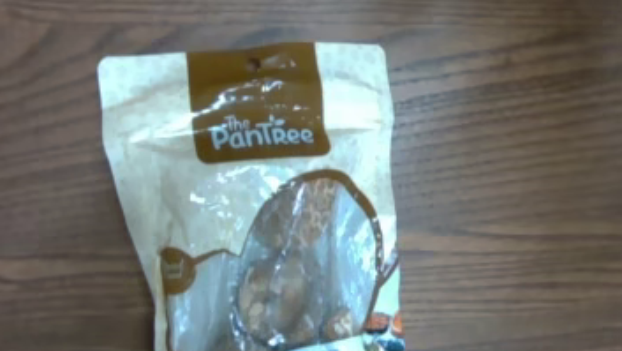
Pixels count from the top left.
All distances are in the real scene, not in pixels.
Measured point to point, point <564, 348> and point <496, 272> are 3 inches apart.
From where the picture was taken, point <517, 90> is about 14 inches away.
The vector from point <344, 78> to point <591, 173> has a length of 7 inches.
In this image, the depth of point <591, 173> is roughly 14 inches.
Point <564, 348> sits 14 inches from the camera.
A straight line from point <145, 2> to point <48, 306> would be 7 inches long.
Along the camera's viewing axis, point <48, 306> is 13 inches out.
